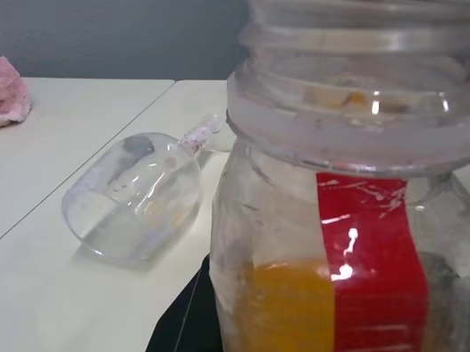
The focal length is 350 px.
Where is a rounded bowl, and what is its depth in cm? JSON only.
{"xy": [137, 200], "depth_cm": 24.6}
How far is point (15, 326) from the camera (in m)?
0.205
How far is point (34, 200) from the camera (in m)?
0.311
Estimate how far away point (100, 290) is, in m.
0.227
